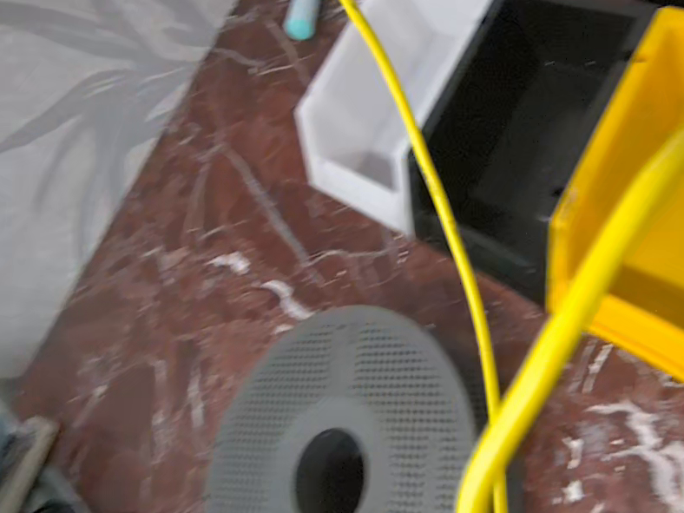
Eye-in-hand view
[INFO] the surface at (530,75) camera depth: 17.1 inches.
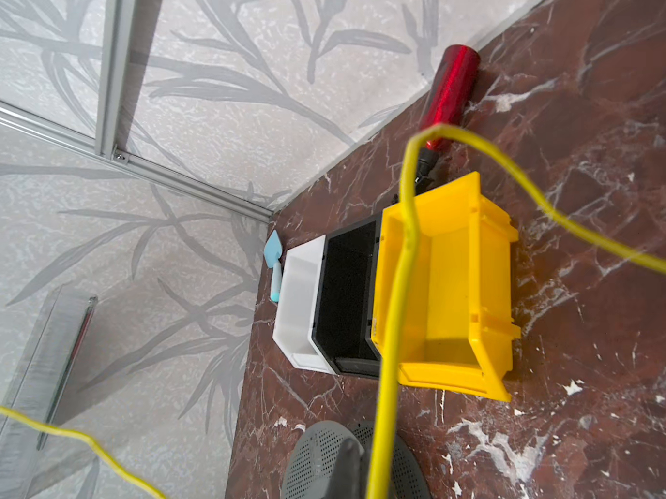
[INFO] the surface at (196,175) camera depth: 33.8 inches.
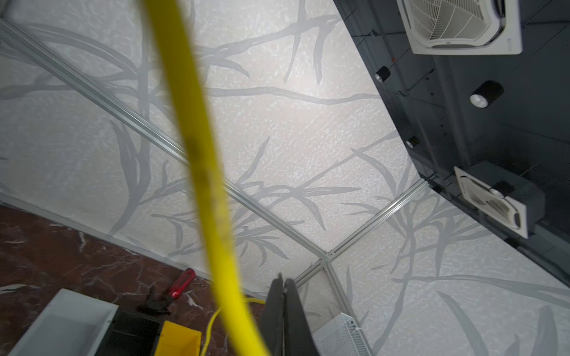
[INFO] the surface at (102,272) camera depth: 23.0 inches.
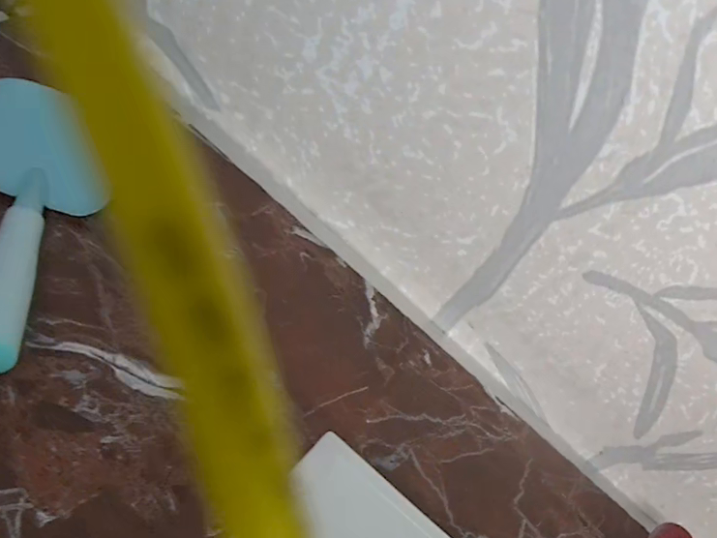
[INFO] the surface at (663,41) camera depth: 16.9 inches.
